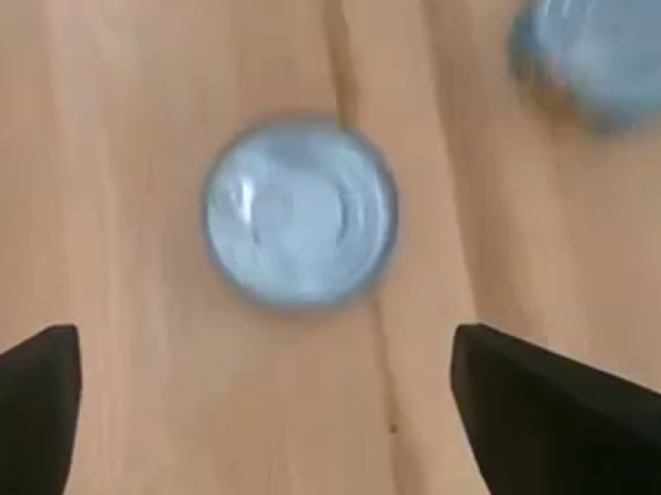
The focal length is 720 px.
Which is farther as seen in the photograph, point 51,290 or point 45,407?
point 51,290

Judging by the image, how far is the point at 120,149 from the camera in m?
0.342

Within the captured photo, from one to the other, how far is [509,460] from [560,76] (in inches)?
10.59

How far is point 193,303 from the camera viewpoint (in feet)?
1.091

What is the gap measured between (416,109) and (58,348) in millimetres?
290

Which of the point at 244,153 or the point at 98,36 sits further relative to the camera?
the point at 98,36

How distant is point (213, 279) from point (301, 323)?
4.6 centimetres

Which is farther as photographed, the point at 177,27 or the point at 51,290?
the point at 177,27

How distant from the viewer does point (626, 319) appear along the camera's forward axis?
1.150 ft

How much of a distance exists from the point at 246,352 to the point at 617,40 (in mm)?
215

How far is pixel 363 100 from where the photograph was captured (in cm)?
35.8

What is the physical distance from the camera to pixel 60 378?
0.089 metres

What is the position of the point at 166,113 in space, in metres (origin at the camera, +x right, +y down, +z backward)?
(-0.082, -0.067, -0.348)

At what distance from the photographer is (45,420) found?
3.31 inches

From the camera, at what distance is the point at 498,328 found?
0.344 metres

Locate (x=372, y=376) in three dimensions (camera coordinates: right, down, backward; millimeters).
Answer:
(17, 59, -335)

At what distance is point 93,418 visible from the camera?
1.046 feet

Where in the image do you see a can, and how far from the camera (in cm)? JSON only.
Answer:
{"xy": [299, 211], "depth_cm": 31.5}
